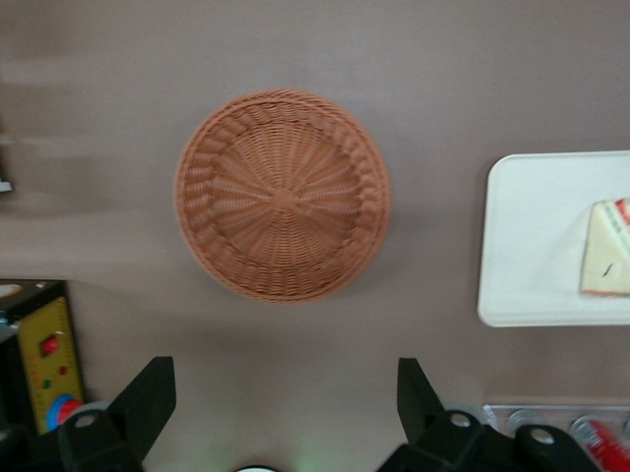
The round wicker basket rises 59 mm from the table.
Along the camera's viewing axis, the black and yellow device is 562 mm out.
